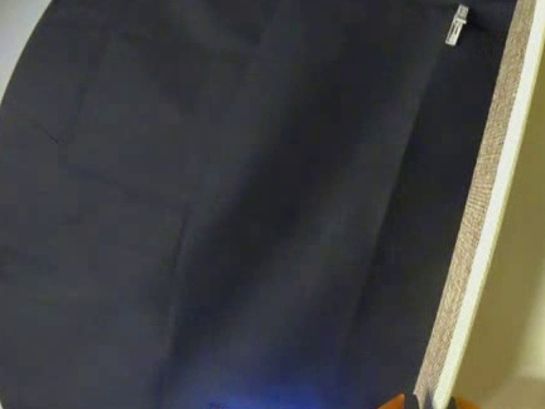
Q1. From where the camera is, is the spot at pixel x=500, y=1 the more distant one compared to the spot at pixel x=197, y=28? Answer yes or no.
A1. no

Q2. I want to know how far the spot at pixel x=341, y=179 is from the camera. Give it in millimeters. A rough figure will do. Spell it out.
A2. eight hundred eighty-three millimetres

Q3. Between the spot at pixel x=496, y=48 and the spot at pixel x=109, y=187, which is nearer the lens?
A3. the spot at pixel x=496, y=48

Q4. Let me know the depth of the spot at pixel x=254, y=346. Give it in millimeters. A rough figure will do. Spell it out.
A4. nine hundred thirty-seven millimetres

Q5. Has the spot at pixel x=382, y=273 got more than 500 millimetres of space between it and the camera? Answer yes or no.
A5. yes

